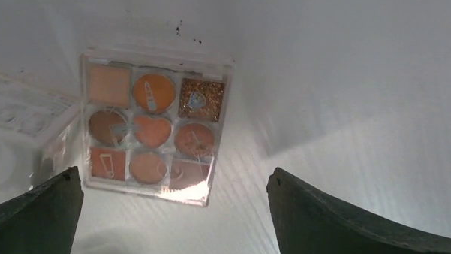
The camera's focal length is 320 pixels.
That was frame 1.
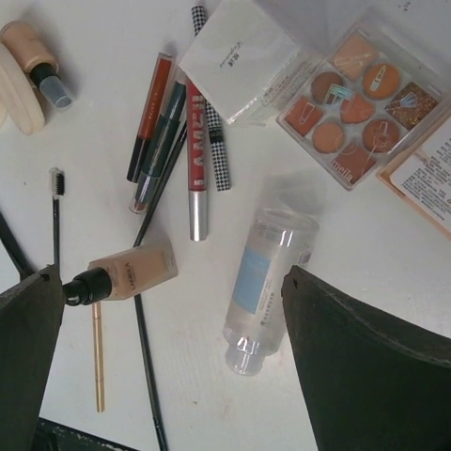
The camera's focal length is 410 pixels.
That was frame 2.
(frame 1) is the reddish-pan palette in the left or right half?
left
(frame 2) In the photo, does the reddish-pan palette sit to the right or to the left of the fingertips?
right
